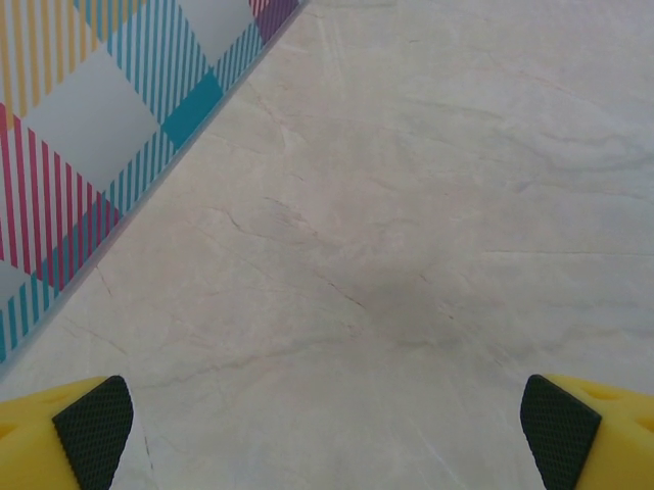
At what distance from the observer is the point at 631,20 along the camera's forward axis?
303 mm

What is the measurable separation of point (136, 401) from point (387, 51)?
0.333m

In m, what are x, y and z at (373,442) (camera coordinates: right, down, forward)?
(0.026, 0.098, 0.200)

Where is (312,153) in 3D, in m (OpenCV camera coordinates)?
(-0.007, -0.071, 0.309)

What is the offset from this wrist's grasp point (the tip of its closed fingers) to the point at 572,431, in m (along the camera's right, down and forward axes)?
(0.047, 0.000, -0.017)

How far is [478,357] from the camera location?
0.209m

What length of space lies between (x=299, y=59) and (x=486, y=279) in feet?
0.873

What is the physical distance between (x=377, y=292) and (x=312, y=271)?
4.5 centimetres

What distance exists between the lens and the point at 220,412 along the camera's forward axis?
0.734 feet

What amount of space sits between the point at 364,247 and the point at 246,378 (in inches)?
4.19

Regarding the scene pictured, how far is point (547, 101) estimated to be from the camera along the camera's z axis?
28.3 centimetres

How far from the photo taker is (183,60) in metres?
0.378

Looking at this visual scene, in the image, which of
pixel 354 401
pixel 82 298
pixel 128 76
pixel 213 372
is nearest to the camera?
pixel 354 401

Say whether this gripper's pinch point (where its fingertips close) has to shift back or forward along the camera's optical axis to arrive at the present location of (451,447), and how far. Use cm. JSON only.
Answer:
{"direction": "forward", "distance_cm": 9.8}

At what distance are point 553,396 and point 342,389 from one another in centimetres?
14.7

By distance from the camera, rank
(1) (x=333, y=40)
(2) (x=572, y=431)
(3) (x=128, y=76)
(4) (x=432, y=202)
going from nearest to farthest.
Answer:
(2) (x=572, y=431) < (4) (x=432, y=202) < (3) (x=128, y=76) < (1) (x=333, y=40)

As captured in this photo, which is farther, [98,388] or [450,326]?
[450,326]

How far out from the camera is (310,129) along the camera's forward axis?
32.2 centimetres

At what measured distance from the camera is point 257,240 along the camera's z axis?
0.915 feet

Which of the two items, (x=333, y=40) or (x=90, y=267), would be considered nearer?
(x=90, y=267)

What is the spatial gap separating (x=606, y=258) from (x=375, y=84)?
21.3 centimetres

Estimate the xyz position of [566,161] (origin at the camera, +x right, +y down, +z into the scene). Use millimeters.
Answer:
(158, -54, 255)

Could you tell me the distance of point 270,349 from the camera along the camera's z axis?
0.236m

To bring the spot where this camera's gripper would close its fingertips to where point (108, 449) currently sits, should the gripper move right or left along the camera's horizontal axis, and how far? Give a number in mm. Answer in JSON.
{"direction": "left", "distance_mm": 47}

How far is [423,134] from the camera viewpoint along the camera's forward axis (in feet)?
0.962

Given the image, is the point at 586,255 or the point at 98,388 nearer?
the point at 98,388

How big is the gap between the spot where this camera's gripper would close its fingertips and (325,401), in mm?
131
